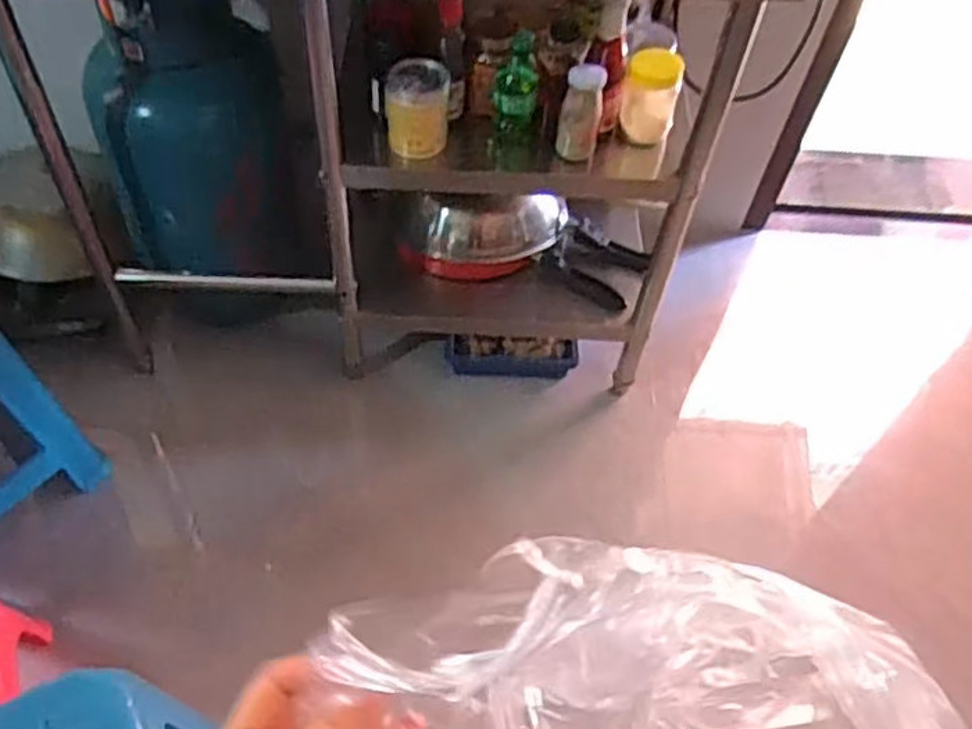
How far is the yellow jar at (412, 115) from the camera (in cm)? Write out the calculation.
Edges: (416, 57), (416, 160)
Real size ≈ 14.1 cm
Size in pixels = 160 − 57 = 103 px
Focal length ≈ 820 px
Depth = focal length × real size ÷ size in pixels = 820 × 14.1 ÷ 103 = 112.3 cm
